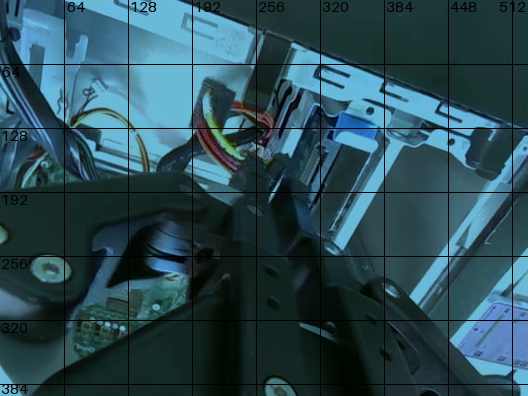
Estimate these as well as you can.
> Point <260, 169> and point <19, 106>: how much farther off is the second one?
0.040 meters
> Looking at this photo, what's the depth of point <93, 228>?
0.081 meters
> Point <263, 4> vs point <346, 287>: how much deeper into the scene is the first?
0.031 meters
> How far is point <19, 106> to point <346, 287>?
0.171 meters
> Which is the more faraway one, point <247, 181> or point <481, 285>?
point <481, 285>
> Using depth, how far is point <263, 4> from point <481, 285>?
0.145 meters
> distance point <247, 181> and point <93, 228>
0.062 meters
